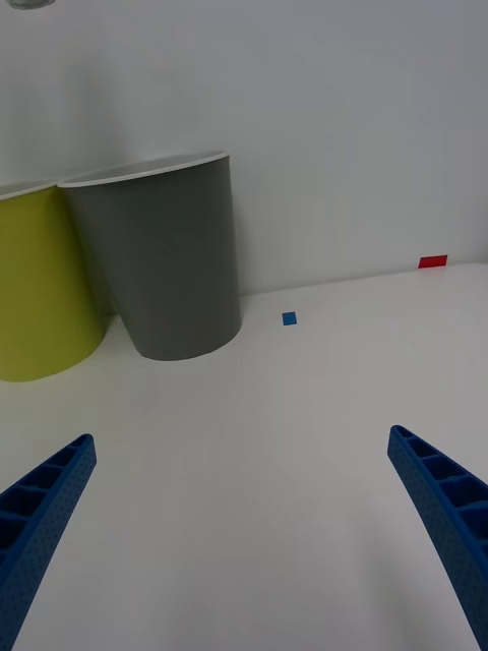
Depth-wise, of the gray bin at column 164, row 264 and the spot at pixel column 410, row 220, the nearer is the gray bin at column 164, row 264.
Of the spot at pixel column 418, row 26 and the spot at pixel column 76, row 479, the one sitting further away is the spot at pixel column 418, row 26.
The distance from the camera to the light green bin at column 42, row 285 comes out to 51.7 centimeters.
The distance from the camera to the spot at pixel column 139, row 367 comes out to 53.8 centimeters.
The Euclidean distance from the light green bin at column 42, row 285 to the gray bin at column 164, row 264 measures 17.9 centimeters.
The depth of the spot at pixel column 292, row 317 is 57.7 centimeters.
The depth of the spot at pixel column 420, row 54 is 48.5 centimeters.
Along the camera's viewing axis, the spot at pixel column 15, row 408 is 51.0 centimeters out.
